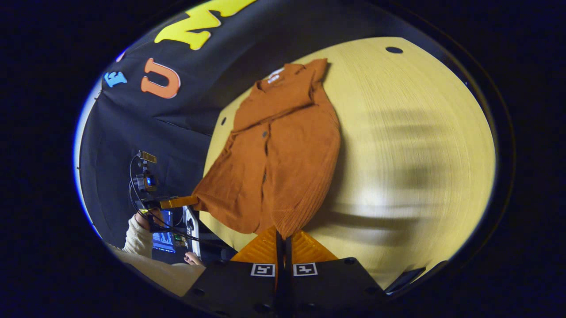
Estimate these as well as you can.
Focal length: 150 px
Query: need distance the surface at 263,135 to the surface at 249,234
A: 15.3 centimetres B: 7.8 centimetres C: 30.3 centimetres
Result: C: 30.3 centimetres
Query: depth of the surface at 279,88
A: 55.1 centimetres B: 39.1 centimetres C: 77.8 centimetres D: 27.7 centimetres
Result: B: 39.1 centimetres
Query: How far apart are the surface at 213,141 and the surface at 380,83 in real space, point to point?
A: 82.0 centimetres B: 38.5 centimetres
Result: A: 82.0 centimetres
